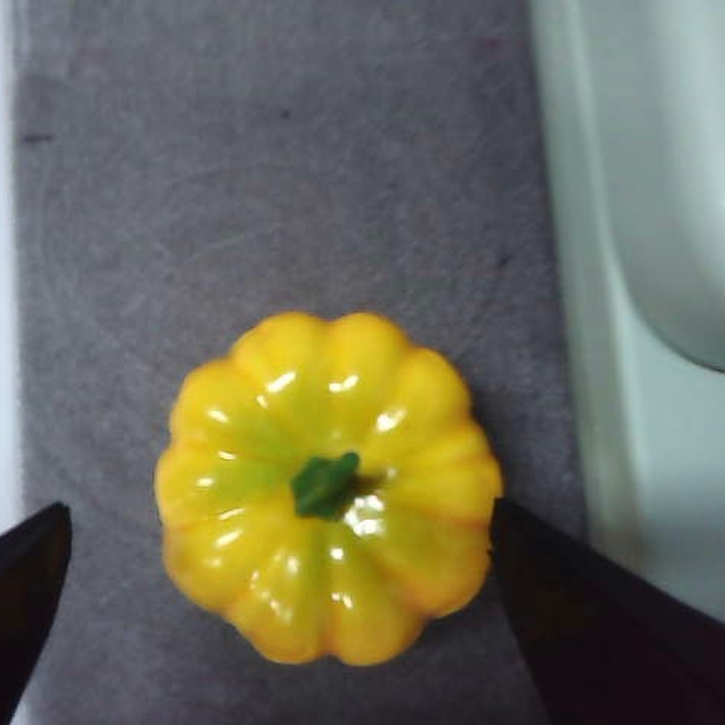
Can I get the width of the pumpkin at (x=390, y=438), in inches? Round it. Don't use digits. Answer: Three inches
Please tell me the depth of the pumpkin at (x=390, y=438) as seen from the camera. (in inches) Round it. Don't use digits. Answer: Six inches
